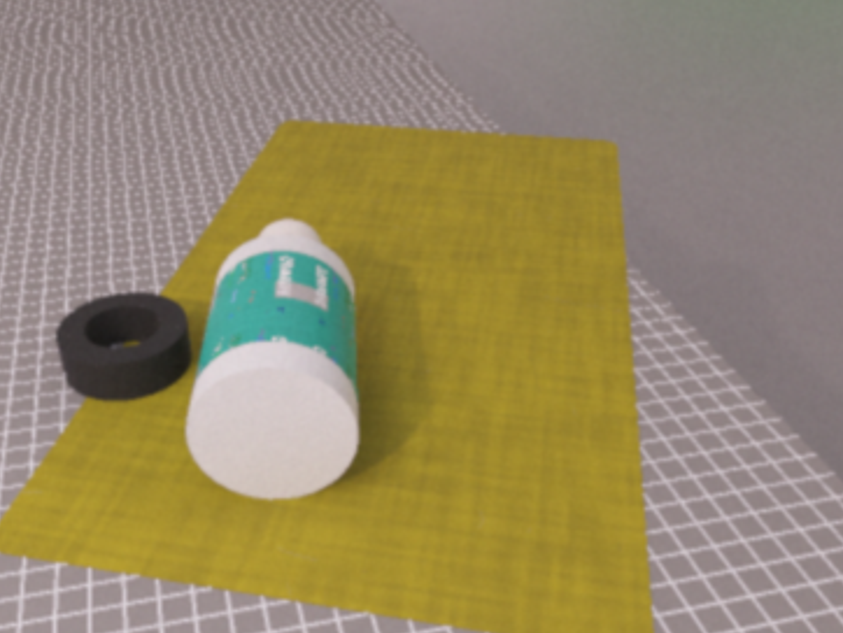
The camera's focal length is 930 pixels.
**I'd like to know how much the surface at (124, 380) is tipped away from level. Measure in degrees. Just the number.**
90

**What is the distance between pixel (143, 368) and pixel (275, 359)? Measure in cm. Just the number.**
9.2

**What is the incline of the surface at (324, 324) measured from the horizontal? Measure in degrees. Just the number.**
39

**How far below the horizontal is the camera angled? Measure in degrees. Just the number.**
33

